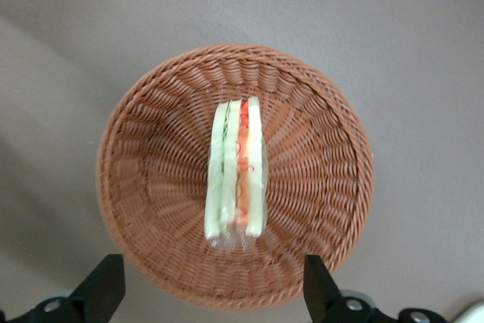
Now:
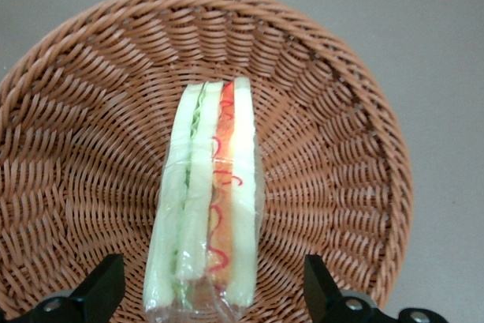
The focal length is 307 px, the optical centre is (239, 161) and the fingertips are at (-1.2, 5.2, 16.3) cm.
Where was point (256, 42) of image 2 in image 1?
[261, 72]
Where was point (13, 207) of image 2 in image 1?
[121, 189]
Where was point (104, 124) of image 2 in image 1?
[167, 132]
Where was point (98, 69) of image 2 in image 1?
[161, 100]
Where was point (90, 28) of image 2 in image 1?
[157, 79]
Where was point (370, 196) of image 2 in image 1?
[346, 169]
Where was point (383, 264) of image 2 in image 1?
[355, 214]
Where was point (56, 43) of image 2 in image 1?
[138, 91]
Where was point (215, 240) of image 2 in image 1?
[240, 202]
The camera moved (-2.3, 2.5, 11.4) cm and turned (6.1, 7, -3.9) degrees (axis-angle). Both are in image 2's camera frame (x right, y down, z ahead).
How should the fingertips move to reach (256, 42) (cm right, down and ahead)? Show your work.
In image 1: (261, 72)
Lens distortion: small
Corrected for the turn = (261, 72) rotated by (-6.1, -7, 3.9) degrees = (228, 107)
Disparity in y = 107 - 42 = 65 px
Pixels from centre = 107 - 161 = -54 px
Depth = (focal length * move down - pixels from centre * move ahead) / disparity = (307 * 2.5 - (-54) * 11.4) / 65 = (767.5 - (-615.6)) / 65 = 1383.1 / 65 = 21.3 cm
Right of the camera = (x - centre x) * depth / focal length = (256 - 239) * 21.3 / 307 = 1.2 cm
Down from the camera = (y - centre y) * depth / focal length = (42 - 161) * 21.3 / 307 = -8.3 cm
Offset = (right, down, depth) - fingertips = (1.2, -8.3, 21.3) - (-1.2, 5.2, 16.3) = (2.4, -13.5, 5.0) cm
Between the fingers? no
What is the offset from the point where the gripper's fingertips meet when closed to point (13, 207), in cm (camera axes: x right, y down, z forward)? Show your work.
In image 1: (121, 189)
Lens distortion: small
Corrected for the turn = (121, 189) rotated by (-6.1, -7, 3.9) degrees = (70, 215)
Disparity in x = 70 - 13 = 57 px
Pixels from centre = 70 - 239 = -169 px
Depth = (focal length * move right - pixels from centre * move ahead) / disparity = (307 * (-2.3) - (-169) * 11.4) / 57 = (-706.1 - (-1926.6)) / 57 = 1220.5 / 57 = 21.4 cm
Right of the camera = (x - centre x) * depth / focal length = (13 - 239) * 21.4 / 307 = -15.8 cm
Down from the camera = (y - centre y) * depth / focal length = (207 - 161) * 21.4 / 307 = 3.2 cm
Offset = (right, down, depth) - fingertips = (-15.8, 3.2, 21.4) - (-1.2, 5.2, 16.3) = (-14.6, -2.0, 5.1) cm
Between the fingers? no
